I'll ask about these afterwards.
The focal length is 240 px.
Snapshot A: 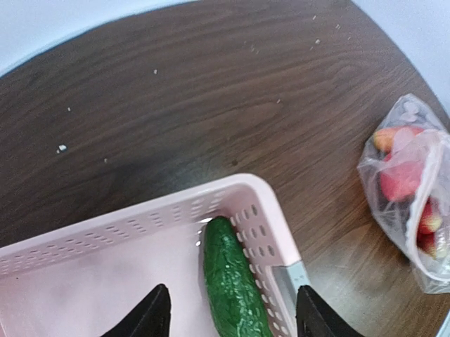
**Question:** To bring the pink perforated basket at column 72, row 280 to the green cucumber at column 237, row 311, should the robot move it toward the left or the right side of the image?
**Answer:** Right

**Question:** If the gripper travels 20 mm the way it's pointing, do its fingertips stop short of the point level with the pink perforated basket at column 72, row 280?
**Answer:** Yep

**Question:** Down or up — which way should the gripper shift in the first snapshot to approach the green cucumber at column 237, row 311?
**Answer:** Down

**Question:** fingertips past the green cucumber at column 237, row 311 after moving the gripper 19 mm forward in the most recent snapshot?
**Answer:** Nope

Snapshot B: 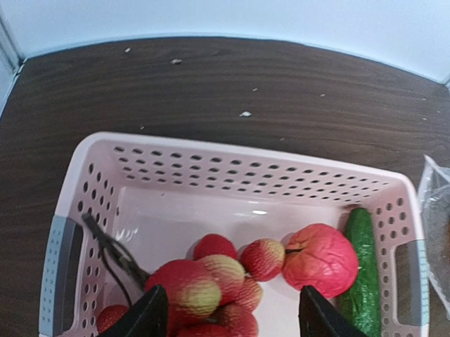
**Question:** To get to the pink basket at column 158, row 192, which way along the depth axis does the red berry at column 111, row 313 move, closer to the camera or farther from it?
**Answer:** Farther

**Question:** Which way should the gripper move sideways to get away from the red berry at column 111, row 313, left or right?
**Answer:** Right

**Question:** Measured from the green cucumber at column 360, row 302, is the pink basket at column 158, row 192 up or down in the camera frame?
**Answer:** Up

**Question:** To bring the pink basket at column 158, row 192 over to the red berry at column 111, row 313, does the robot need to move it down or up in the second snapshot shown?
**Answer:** Down

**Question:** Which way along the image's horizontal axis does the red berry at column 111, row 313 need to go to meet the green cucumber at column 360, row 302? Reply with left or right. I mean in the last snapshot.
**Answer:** Right

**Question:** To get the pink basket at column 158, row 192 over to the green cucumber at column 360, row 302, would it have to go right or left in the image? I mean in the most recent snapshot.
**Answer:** Right

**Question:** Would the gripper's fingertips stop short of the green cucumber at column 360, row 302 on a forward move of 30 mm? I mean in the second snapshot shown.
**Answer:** Yep

